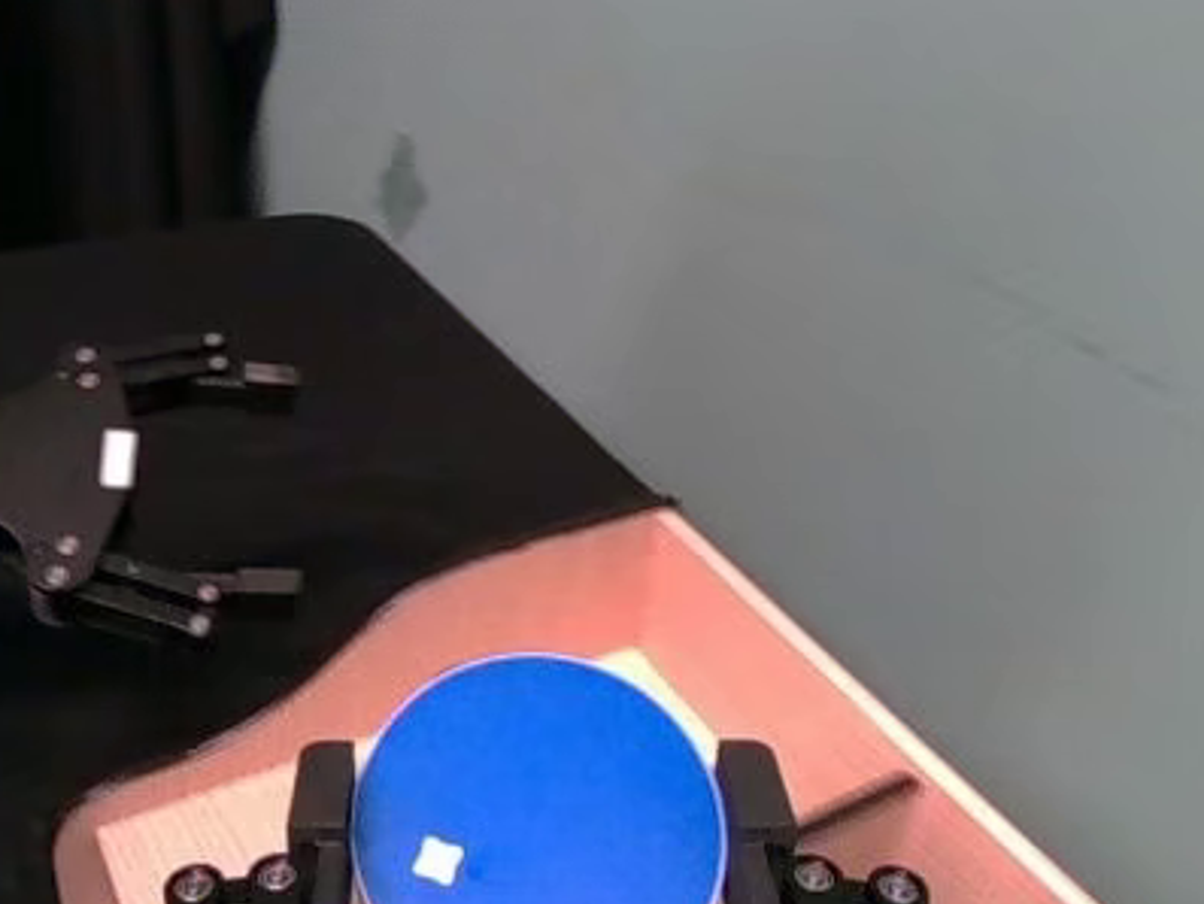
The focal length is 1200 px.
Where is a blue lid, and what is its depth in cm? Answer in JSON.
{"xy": [538, 820], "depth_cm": 15.2}
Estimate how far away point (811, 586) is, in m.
0.525
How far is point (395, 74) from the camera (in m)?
0.774
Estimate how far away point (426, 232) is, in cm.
78.3
